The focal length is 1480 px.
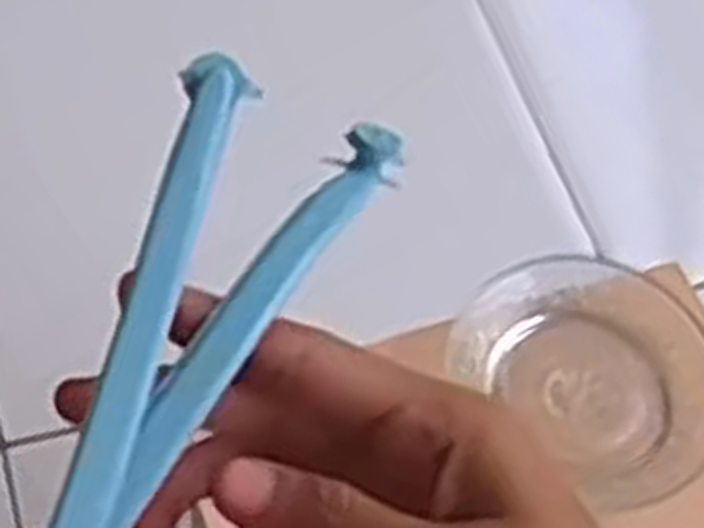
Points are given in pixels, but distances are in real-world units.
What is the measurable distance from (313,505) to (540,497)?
0.046m

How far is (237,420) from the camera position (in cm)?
32.5

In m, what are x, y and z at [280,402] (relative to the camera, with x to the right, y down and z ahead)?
(-0.015, 0.030, 0.319)

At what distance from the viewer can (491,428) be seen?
30.7 cm

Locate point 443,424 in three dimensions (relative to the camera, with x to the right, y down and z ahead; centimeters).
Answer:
(1.9, 3.3, 31.0)

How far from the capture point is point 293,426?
0.320 m

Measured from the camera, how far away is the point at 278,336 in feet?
1.037

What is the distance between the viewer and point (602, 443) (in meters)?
0.619

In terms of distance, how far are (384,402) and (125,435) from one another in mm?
54

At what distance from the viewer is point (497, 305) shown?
63.1 centimetres

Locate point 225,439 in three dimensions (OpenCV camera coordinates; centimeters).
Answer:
(-2.8, 3.9, 32.7)

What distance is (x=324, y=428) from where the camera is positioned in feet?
1.040

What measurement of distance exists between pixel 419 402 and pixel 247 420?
1.55 inches

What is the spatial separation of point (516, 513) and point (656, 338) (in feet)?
1.129

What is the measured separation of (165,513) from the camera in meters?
0.320

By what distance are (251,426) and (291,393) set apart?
1.5 centimetres

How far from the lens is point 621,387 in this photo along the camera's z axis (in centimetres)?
62.3
